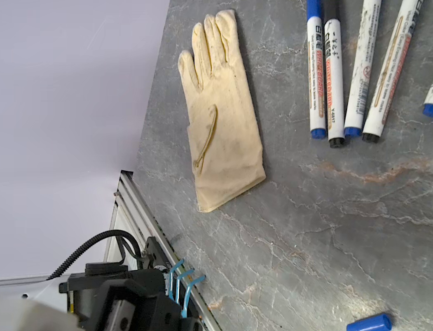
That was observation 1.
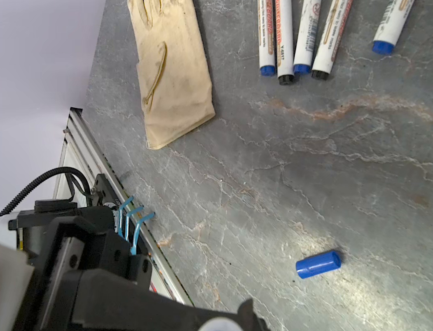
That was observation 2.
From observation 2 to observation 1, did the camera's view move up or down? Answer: up
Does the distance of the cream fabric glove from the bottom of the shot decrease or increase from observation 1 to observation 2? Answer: increase
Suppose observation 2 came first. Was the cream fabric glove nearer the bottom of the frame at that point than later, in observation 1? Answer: no
